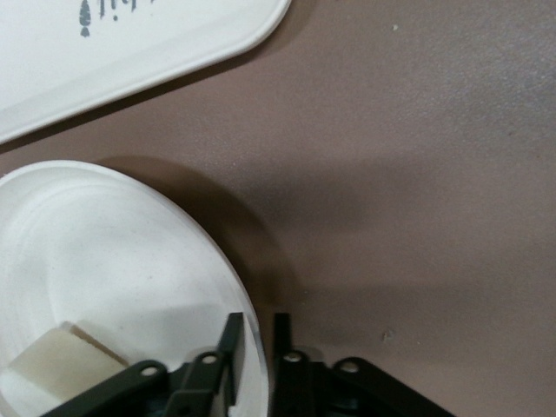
depth from camera for the spot at 370,365
=> Depth: 4.4 inches.
So how far away from us is the bun near 52,366 in this picture?
=> Its depth is about 7.1 inches.
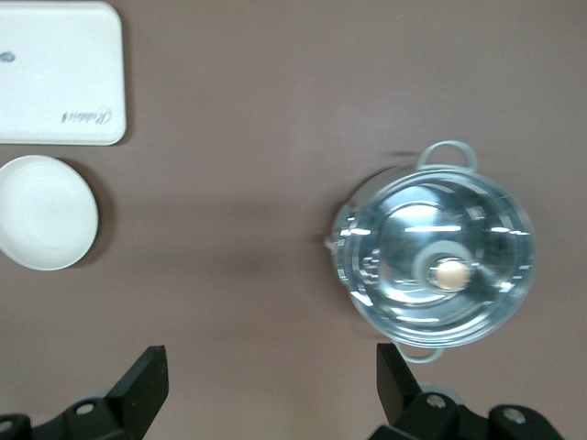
depth from camera for the lidded pot near 438,268
=> Depth: 16.3 inches.
So how far away from us is the spot at 304,125 in this picture?
=> Its depth is about 22.5 inches.
